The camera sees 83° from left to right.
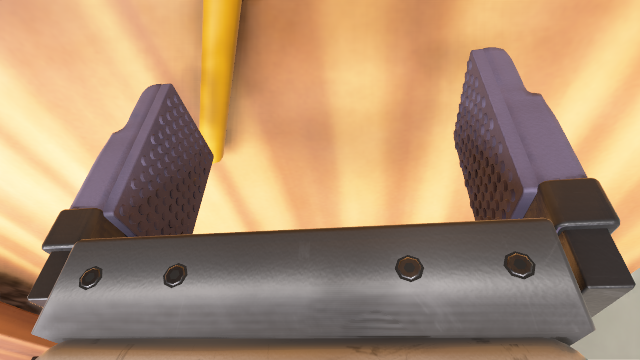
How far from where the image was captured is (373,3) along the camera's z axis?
0.403 ft

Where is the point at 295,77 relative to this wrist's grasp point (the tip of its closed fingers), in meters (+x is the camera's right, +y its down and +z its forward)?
(-0.010, -0.017, 0.019)

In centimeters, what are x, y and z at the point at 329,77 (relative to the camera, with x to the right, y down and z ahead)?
(0.4, -4.2, 14.8)

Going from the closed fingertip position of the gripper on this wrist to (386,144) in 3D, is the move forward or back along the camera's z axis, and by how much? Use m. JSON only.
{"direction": "forward", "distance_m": 0.050}

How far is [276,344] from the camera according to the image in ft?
0.195

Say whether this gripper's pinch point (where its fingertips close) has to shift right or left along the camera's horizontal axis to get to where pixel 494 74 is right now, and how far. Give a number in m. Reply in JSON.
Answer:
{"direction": "right", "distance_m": 0.047}

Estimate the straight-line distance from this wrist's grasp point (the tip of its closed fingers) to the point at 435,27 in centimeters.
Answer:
5.1

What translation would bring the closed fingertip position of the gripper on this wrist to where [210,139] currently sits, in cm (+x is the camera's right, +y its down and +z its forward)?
(-5.0, 0.6, 3.3)

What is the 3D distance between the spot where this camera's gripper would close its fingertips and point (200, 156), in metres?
0.049

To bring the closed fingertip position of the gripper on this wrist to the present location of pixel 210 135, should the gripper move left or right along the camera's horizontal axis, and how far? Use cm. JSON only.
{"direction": "left", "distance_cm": 4.9}

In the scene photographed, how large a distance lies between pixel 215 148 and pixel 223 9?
0.069 m

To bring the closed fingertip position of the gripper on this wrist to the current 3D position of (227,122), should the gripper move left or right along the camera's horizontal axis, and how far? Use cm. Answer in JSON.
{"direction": "left", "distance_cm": 4.4}

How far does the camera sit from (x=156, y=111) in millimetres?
112

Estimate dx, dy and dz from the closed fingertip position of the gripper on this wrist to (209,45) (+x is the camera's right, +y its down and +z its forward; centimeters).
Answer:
(-3.9, -2.2, -0.4)

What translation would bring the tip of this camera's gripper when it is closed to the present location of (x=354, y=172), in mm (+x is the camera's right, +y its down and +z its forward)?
(18, 20, 69)

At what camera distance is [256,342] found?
0.199ft

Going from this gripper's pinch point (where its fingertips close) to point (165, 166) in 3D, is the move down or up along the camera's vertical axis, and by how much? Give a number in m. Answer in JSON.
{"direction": "down", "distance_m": 0.020}

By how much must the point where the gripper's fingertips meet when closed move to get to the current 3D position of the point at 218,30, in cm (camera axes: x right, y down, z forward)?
(-3.4, -2.5, -0.9)
